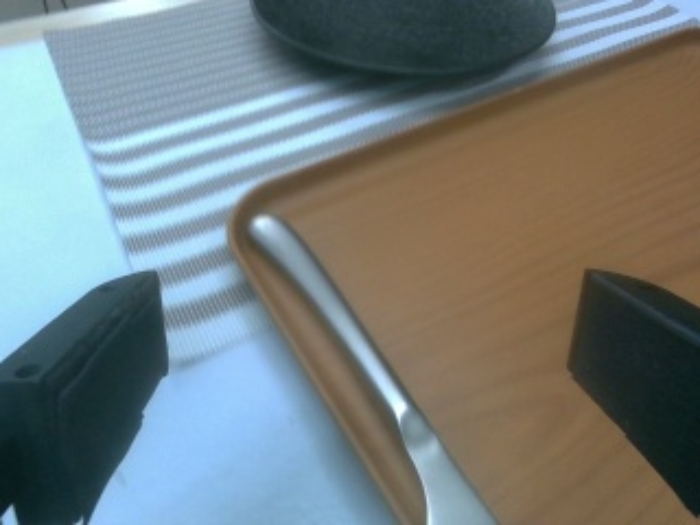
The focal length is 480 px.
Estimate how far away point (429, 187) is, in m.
0.233
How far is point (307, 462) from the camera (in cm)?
15.4
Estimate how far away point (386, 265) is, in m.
0.202
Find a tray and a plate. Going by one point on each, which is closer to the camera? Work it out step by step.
Tray: at (561, 243), depth ≈ 21.1 cm
Plate: at (405, 29), depth ≈ 32.3 cm
Depths: 21.1 < 32.3
Answer: tray
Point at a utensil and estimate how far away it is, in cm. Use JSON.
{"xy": [340, 329], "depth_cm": 17.9}
